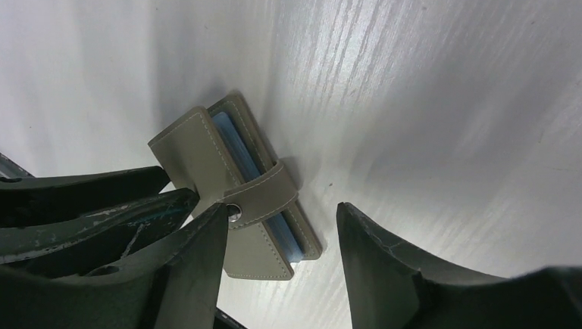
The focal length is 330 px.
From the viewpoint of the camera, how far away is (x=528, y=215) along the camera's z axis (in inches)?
4.97

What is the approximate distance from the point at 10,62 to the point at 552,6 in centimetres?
37.0

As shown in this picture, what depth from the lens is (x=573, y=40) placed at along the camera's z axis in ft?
0.33

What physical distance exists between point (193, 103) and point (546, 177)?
0.555ft

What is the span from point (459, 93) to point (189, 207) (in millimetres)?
149

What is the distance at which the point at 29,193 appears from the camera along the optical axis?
0.520ft

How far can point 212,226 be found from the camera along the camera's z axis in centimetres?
11.7

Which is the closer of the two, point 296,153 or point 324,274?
point 296,153

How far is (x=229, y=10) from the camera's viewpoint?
0.15 m

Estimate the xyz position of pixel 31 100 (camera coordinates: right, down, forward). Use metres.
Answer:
(-0.235, -0.058, 0.291)

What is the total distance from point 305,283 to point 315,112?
0.12 meters

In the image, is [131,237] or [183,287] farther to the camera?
[131,237]

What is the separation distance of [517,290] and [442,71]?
0.10m

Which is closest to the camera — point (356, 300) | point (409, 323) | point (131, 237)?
point (409, 323)

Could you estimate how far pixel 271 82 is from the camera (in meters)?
0.16

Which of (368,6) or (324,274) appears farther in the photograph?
(324,274)

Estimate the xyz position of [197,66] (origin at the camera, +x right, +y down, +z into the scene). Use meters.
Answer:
(-0.051, -0.053, 0.177)

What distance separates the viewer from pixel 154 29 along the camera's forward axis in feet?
0.59

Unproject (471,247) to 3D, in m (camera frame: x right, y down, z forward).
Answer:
(0.079, 0.036, 0.143)

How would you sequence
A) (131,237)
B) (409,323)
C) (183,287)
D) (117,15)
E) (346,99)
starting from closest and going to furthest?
(409,323), (183,287), (346,99), (131,237), (117,15)

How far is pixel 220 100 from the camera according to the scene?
177 mm

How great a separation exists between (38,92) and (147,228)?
0.663 ft

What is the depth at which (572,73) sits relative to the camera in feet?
0.34
